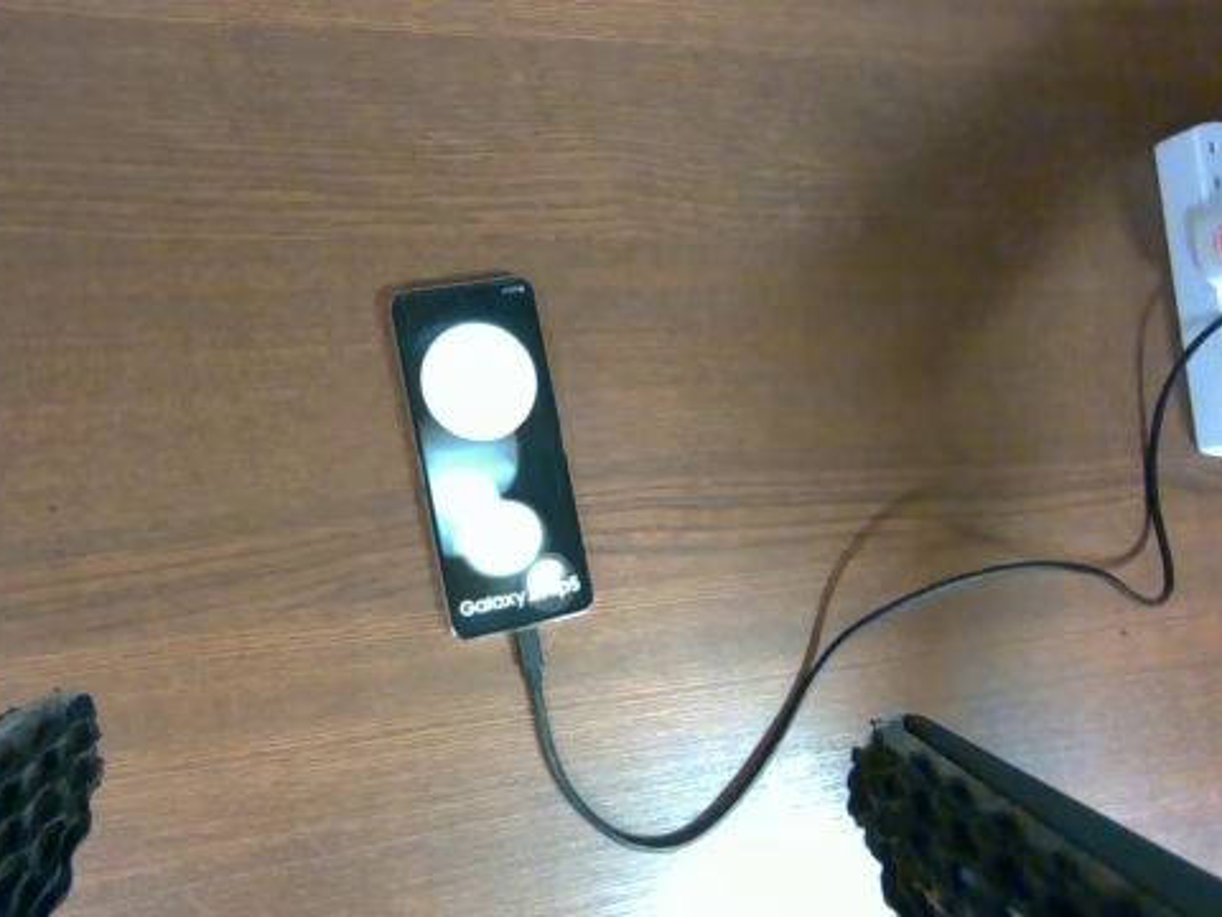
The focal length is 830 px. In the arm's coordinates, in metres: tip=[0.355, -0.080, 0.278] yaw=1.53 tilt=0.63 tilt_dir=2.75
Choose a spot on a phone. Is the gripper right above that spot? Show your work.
Phone: at (507, 536)
Going straight down, the gripper lands at: (333, 616)
Offset right in the image ~ 0.080 m
Offset up in the image ~ 0.038 m
Image right, in the arm's axes = (cos(yaw), sin(yaw)) = (cos(1.53), sin(1.53)) = (0.041, 0.999)
Image up, in the arm's axes = (-sin(yaw), cos(yaw)) = (-0.999, 0.041)
Move = offset right * image right + offset up * image up = 0.080 * (0.041, 0.999) + 0.038 * (-0.999, 0.041) = (-0.035, 0.081) m
New position = tip + move = (0.355, -0.080) + (-0.035, 0.081) = (0.320, 0.001) m
Distance to move = sqrt((-0.035)**2 + 0.081**2) = 0.088 m
Lined up (within 0.02 m)? 0.088 >= 0.02, so no
